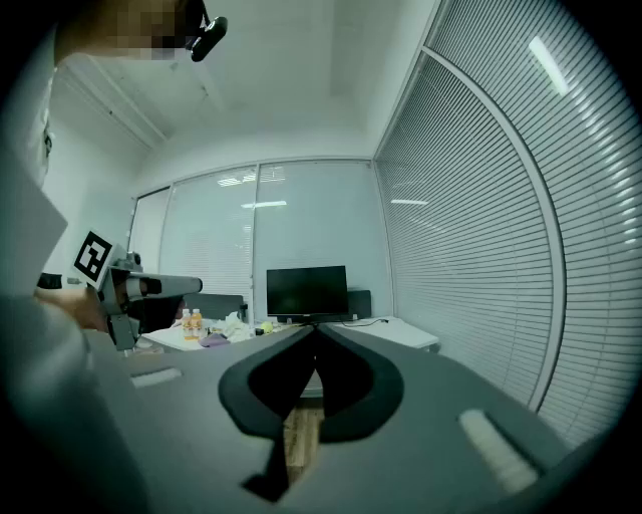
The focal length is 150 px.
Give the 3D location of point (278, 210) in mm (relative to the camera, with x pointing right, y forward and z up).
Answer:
(-371, 1272, 385)

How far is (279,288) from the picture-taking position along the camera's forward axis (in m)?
1.04

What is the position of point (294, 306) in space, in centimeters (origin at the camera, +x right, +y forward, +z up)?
(-18.4, 101.7, -36.6)

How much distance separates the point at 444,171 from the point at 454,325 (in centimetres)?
74.7

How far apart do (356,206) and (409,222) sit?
1.659ft

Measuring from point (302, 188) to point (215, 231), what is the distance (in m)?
0.90

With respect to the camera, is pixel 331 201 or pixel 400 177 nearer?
pixel 400 177

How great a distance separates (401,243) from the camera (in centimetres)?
103.2

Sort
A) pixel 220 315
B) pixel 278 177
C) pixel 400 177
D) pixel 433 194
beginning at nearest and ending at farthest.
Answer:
1. pixel 433 194
2. pixel 400 177
3. pixel 220 315
4. pixel 278 177

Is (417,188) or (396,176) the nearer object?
(417,188)

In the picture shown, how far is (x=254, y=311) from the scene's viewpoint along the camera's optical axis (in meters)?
1.15

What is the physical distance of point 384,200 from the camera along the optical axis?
1.25 meters

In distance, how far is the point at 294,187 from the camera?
1.30 meters

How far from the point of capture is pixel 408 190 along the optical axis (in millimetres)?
889

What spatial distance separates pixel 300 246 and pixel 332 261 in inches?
11.38

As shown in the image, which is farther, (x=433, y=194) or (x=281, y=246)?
(x=281, y=246)

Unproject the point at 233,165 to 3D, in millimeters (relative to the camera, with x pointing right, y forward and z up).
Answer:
(-895, 1294, 913)

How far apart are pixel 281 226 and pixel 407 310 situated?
118.6 cm

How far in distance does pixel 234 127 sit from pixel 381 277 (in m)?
2.22

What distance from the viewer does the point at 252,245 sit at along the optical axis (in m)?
1.21

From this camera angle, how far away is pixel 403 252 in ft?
3.33

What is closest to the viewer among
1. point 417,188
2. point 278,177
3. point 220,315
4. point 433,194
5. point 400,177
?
point 433,194

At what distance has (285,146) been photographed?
133.6 centimetres
